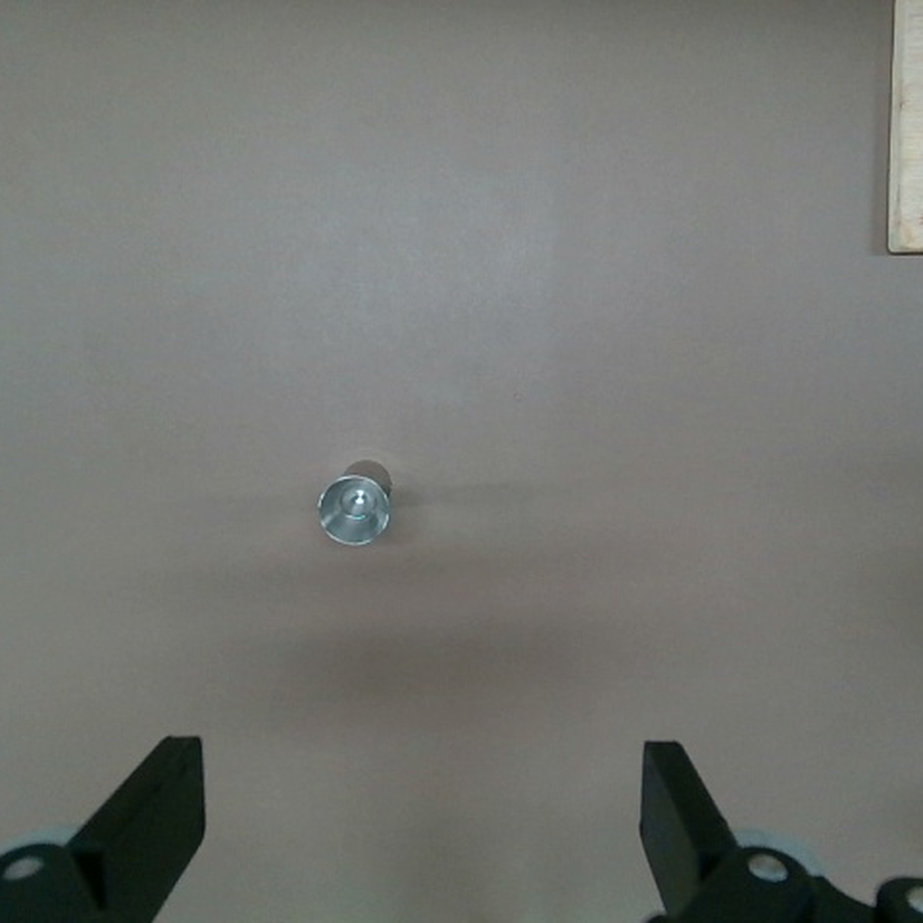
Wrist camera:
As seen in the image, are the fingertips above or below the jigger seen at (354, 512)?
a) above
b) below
b
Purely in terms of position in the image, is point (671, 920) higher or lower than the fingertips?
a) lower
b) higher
a
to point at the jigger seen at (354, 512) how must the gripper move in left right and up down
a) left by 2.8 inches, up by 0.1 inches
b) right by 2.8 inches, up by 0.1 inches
a
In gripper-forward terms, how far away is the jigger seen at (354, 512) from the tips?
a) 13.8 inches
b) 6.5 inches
a
